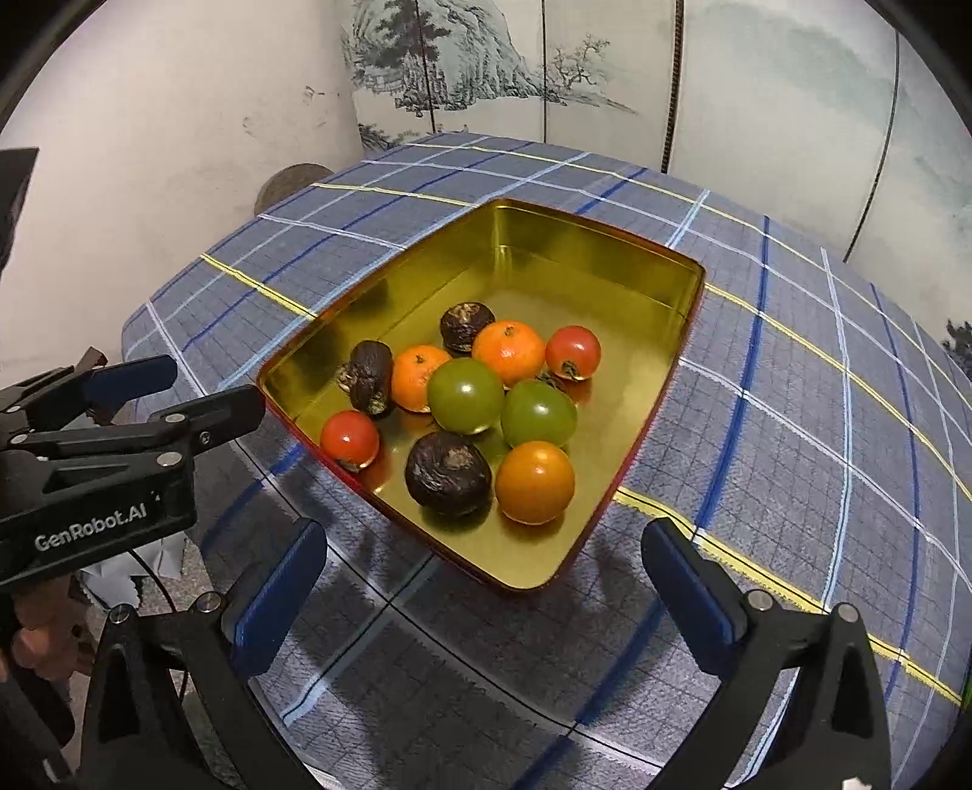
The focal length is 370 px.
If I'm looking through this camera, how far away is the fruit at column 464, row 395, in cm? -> 16.5
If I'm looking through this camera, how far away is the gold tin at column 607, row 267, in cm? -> 26.0
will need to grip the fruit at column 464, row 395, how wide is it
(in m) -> 0.035
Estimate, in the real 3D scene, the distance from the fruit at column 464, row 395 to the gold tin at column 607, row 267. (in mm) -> 175
